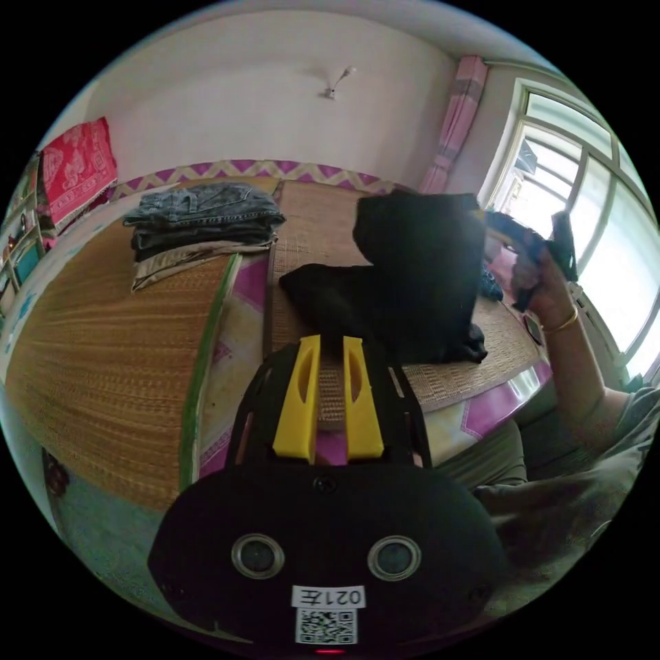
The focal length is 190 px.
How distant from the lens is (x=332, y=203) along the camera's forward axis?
960 mm

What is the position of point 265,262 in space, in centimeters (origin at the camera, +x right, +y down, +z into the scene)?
(-16.7, -18.0, 44.4)

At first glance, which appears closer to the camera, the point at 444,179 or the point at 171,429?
the point at 171,429

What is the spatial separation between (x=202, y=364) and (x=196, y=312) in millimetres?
109

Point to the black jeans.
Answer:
[412, 274]

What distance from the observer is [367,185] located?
156.7 cm

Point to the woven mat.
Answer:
(323, 227)

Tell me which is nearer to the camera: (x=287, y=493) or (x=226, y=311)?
(x=287, y=493)

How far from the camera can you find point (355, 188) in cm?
157.1

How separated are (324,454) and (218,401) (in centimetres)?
15.5

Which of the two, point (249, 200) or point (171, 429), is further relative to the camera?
point (249, 200)

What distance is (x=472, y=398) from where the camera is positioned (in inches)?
12.52

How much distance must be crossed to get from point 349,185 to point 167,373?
6.701ft

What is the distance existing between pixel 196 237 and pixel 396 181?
204.8 cm

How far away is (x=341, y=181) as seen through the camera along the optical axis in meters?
1.507

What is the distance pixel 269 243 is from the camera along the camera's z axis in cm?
46.1

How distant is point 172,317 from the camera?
0.267 metres

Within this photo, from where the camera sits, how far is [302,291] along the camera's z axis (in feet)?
1.166

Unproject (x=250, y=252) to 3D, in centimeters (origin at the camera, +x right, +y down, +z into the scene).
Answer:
(-21.4, -21.6, 45.3)
